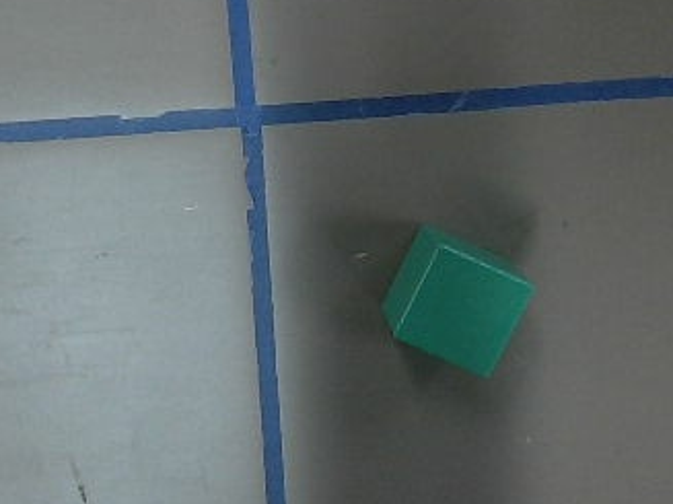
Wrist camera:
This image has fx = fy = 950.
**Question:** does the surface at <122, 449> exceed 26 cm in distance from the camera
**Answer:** Yep.

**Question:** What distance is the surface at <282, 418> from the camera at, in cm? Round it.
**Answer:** From the viewpoint of this photo, the surface at <282, 418> is 50 cm away.

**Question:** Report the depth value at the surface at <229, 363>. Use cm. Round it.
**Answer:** The camera sees the surface at <229, 363> at a depth of 49 cm.

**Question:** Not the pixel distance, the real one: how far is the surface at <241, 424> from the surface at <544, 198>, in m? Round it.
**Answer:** In the real scene, the surface at <241, 424> and the surface at <544, 198> are separated by 0.19 m, point to point.

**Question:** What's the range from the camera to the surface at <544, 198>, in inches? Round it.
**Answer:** From the viewpoint of this photo, the surface at <544, 198> is 19 in away.

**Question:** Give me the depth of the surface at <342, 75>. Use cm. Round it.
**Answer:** In camera coordinates, the surface at <342, 75> has a depth of 46 cm.

